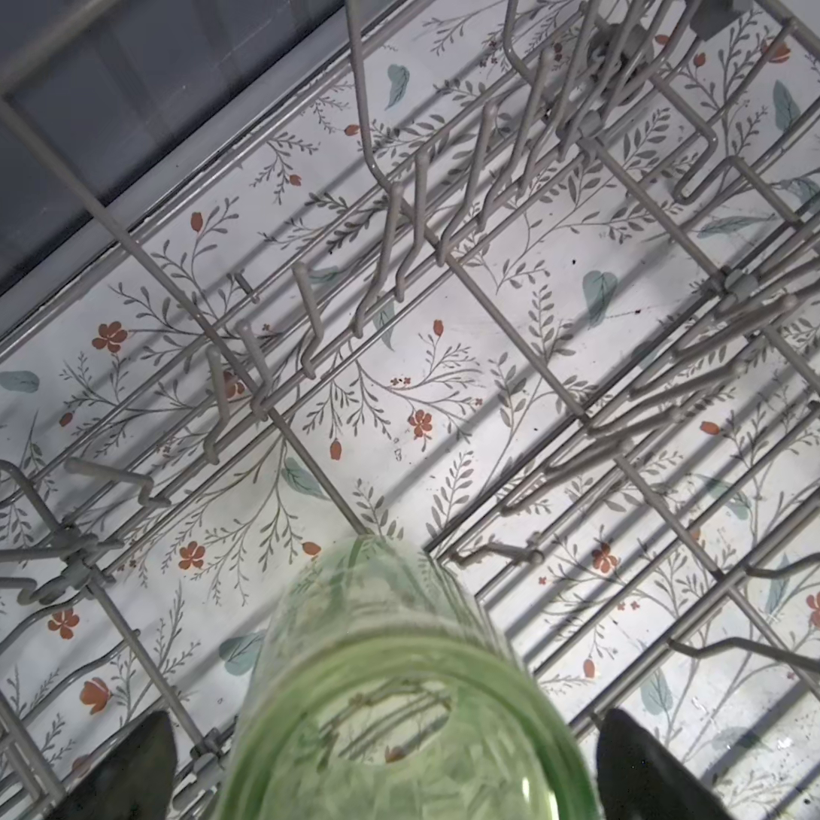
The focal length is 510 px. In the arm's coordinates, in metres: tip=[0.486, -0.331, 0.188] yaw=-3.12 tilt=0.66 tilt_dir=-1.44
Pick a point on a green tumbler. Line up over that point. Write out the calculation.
Green tumbler: pixel (466, 780)
Spot straight below the gripper: (380, 743)
Offset right in the picture ~ 0.015 m
Offset up in the picture ~ -0.001 m
Picture right, in the arm's axes = (cos(yaw), sin(yaw)) = (cos(-3.12), sin(-3.12)) = (-1.000, -0.022)
Picture up, in the arm's axes = (-sin(yaw), cos(yaw)) = (0.022, -1.000)
Move = offset right * picture right + offset up * picture up = 0.015 * (-1.000, -0.022) + (-0.001) * (0.022, -1.000) = (-0.015, 0.001) m
Goal = tip + move = (0.486, -0.331) + (-0.015, 0.001) = (0.471, -0.330) m
Length of the move = sqrt((-0.015)**2 + 0.001**2) = 0.015 m
Lined up before moving (within 0.02 m)? 0.015 < 0.02, so yes
